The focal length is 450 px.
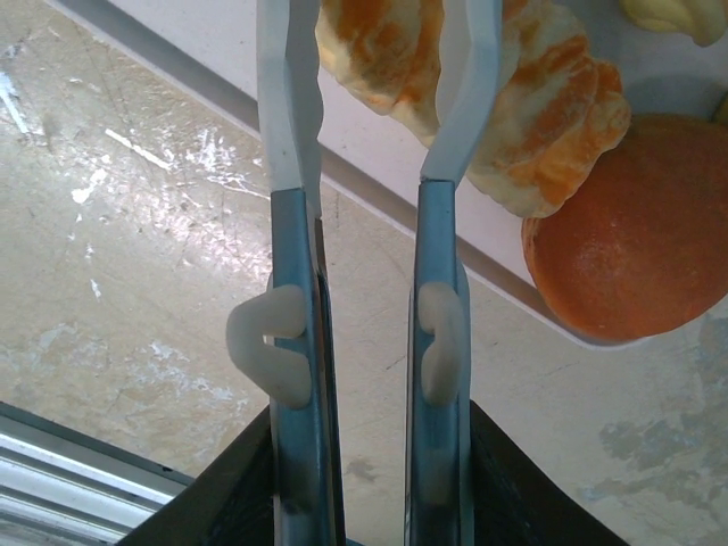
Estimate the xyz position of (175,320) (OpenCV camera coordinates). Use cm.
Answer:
(-9.0, 2.4, 21.2)

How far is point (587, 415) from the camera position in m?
0.265

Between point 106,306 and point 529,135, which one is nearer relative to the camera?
point 529,135

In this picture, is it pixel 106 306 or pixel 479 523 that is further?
pixel 106 306

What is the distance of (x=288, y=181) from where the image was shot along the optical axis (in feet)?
0.283

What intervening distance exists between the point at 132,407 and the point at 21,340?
0.062 metres

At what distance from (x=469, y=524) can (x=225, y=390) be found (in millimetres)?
185

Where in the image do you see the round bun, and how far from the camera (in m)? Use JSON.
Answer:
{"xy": [637, 239], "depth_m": 0.159}

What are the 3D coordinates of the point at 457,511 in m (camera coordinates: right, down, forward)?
(0.015, 0.039, 0.071)

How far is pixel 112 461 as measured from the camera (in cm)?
25.3

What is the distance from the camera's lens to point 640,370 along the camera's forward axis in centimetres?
25.2

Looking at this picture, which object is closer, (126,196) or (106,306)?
(126,196)

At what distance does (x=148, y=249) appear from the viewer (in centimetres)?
19.6

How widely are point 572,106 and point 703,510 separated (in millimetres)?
340

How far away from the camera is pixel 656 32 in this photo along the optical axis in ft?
0.521

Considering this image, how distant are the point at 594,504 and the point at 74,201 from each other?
0.359 meters

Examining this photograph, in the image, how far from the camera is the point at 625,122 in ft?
0.488

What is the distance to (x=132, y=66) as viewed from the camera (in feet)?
0.536
